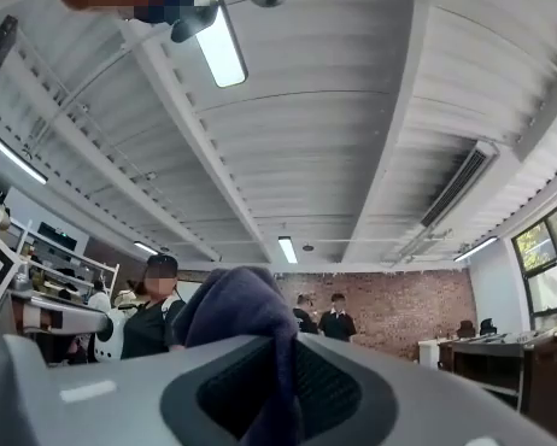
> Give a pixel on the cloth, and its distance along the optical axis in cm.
(242, 315), 10.0 centimeters
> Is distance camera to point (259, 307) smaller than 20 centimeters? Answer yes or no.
Yes.
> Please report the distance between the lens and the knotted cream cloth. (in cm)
There isn't a knotted cream cloth in this view.
